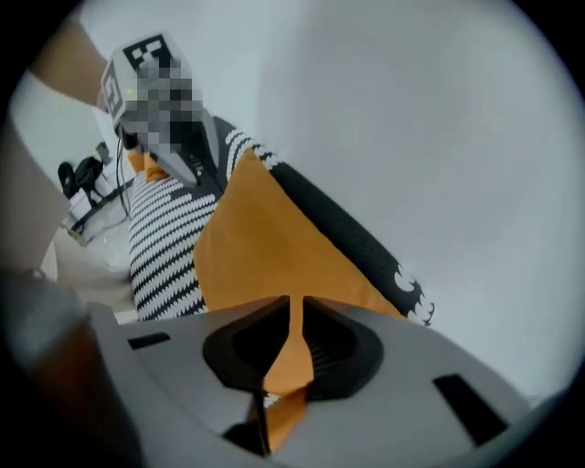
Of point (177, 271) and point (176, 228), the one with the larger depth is point (176, 228).
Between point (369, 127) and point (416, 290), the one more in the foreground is point (369, 127).
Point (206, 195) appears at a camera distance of 59.2 cm.
